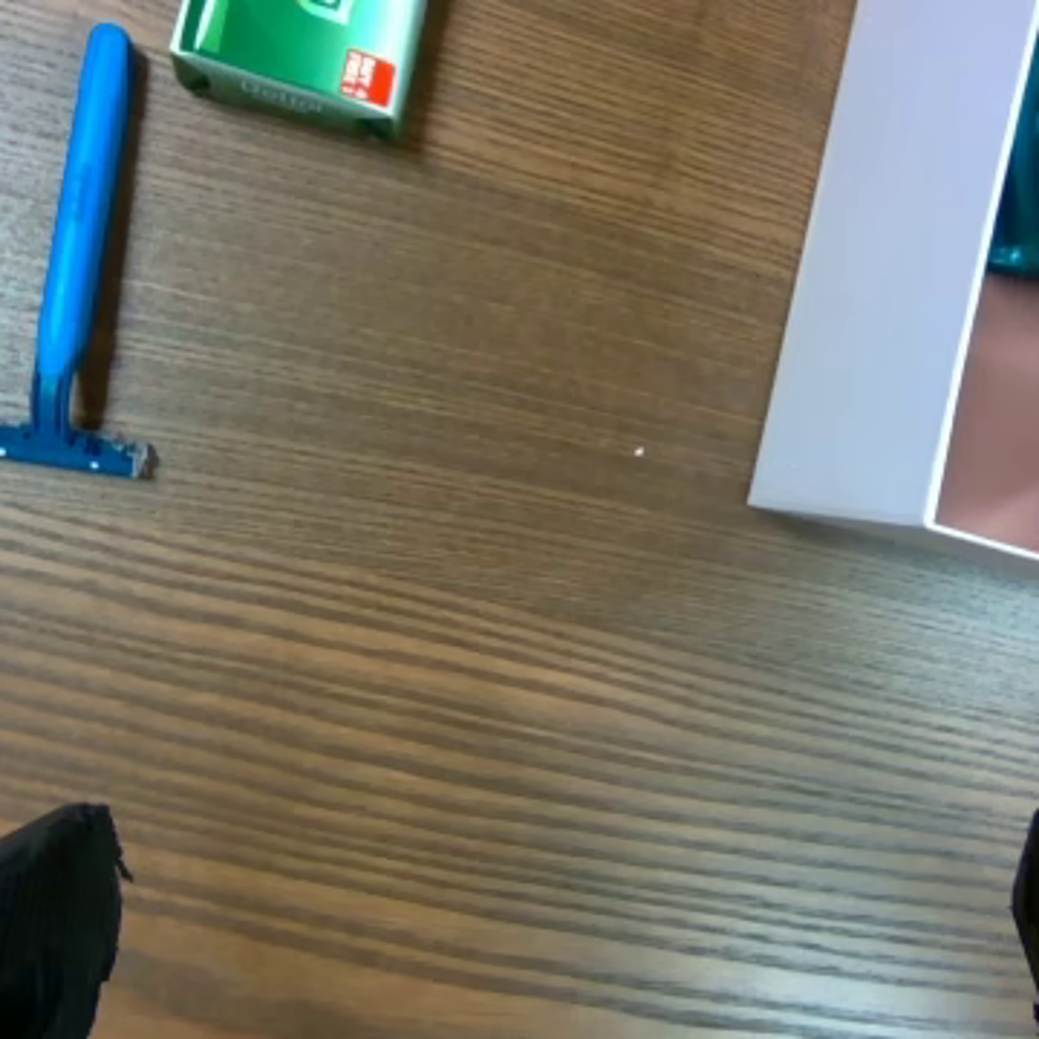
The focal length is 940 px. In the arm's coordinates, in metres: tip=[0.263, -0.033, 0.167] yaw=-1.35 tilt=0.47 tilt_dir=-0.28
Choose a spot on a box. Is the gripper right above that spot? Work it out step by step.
Box: at (939, 336)
Where the gripper would land: (419, 606)
Error right in the picture ≈ 0.113 m
Error up in the picture ≈ 0.071 m
Picture right, in the arm's axes = (cos(yaw), sin(yaw)) = (cos(-1.35), sin(-1.35)) = (0.219, -0.976)
Picture up, in the arm's axes = (-sin(yaw), cos(yaw)) = (0.976, 0.219)
Move = error right · picture right + error up · picture up = 0.113 · (0.219, -0.976) + 0.071 · (0.976, 0.219) = (0.094, -0.095) m
Target = tip + move = (0.263, -0.033) + (0.094, -0.095) = (0.357, -0.128) m
Length of the move = √(0.094² + (-0.095)²) = 0.134 m
Lined up (within 0.02 m)? 0.134 ≥ 0.02, so no
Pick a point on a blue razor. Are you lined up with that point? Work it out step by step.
Blue razor: at (47, 443)
Where the gripper would land: (419, 606)
Error right in the picture ≈ -0.095 m
Error up in the picture ≈ 0.045 m
Picture right, in the arm's axes = (cos(yaw), sin(yaw)) = (cos(-1.35), sin(-1.35)) = (0.219, -0.976)
Picture up, in the arm's axes = (-sin(yaw), cos(yaw)) = (0.976, 0.219)
Move = error right · picture right + error up · picture up = -0.095 · (0.219, -0.976) + 0.045 · (0.976, 0.219) = (0.023, 0.103) m
Target = tip + move = (0.263, -0.033) + (0.023, 0.103) = (0.286, 0.070) m
Length of the move = √(0.023² + 0.103²) = 0.106 m
Lined up (within 0.02 m)? 0.106 ≥ 0.02, so no
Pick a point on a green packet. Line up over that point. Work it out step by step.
Green packet: at (313, 59)
Where the gripper would land: (419, 606)
Error right in the picture ≈ -0.029 m
Error up in the picture ≈ 0.141 m
Picture right, in the arm's axes = (cos(yaw), sin(yaw)) = (cos(-1.35), sin(-1.35)) = (0.219, -0.976)
Picture up, in the arm's axes = (-sin(yaw), cos(yaw)) = (0.976, 0.219)
Move = error right · picture right + error up · picture up = -0.029 · (0.219, -0.976) + 0.141 · (0.976, 0.219) = (0.131, 0.059) m
Target = tip + move = (0.263, -0.033) + (0.131, 0.059) = (0.394, 0.026) m
Length of the move = √(0.131² + 0.059²) = 0.144 m
Lined up before moving (within 0.02 m)? 0.144 ≥ 0.02, so no
